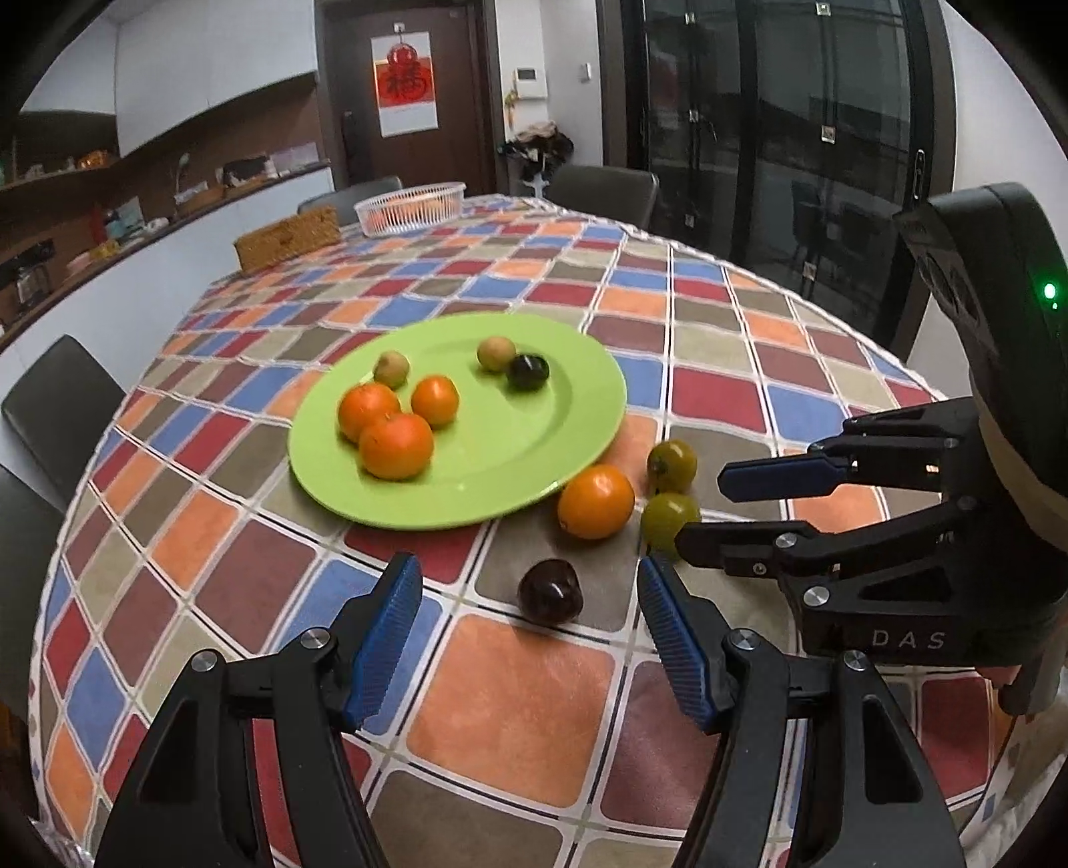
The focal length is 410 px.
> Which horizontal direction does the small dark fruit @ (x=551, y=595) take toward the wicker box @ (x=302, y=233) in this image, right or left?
left
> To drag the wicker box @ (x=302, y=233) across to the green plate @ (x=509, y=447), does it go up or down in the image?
down
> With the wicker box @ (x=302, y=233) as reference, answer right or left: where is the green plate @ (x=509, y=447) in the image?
right
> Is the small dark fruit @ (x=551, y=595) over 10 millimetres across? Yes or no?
yes
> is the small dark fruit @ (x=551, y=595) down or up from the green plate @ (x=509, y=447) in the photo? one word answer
down
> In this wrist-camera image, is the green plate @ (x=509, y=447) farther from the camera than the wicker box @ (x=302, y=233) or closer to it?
closer
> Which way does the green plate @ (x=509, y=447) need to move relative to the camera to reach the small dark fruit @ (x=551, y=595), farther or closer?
closer
